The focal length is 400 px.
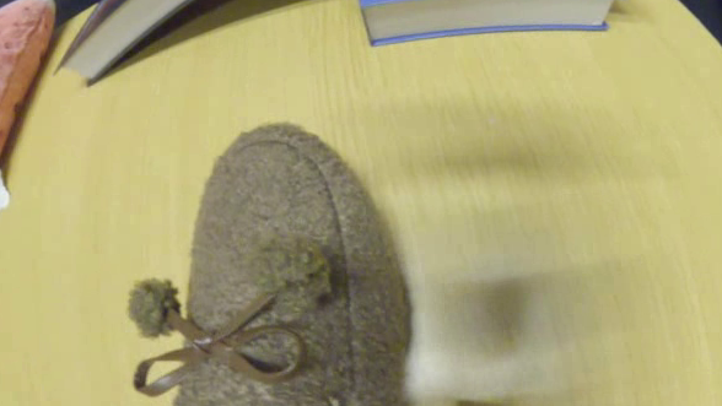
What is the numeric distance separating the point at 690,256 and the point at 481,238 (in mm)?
108

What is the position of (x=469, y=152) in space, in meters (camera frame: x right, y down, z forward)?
(0.051, -0.029, 0.185)

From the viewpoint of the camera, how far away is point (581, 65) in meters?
0.20

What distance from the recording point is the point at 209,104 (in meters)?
0.24

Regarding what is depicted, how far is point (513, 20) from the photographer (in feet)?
0.69

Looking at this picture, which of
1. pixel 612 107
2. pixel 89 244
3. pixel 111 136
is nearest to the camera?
pixel 612 107

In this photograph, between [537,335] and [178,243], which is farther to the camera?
[178,243]

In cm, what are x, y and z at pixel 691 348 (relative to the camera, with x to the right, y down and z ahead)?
(15.1, 7.3, 12.2)

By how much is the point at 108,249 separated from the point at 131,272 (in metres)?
0.03

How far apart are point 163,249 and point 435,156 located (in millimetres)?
155

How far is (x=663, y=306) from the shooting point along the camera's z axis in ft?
0.44

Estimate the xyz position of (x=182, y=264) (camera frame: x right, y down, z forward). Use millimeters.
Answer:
(-96, 34, 193)

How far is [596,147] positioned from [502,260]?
0.09 metres

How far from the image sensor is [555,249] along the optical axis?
15.7cm

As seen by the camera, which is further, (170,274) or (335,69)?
(335,69)

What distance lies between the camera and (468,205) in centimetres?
17.4

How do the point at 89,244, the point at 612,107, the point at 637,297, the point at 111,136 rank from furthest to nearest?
the point at 111,136, the point at 89,244, the point at 612,107, the point at 637,297

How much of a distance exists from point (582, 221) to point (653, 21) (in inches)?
8.48

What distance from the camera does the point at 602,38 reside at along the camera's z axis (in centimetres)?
20.4

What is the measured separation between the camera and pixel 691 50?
191 mm

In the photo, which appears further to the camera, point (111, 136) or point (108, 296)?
point (111, 136)

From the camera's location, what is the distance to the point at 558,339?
0.14 meters

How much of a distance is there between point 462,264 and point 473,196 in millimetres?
36
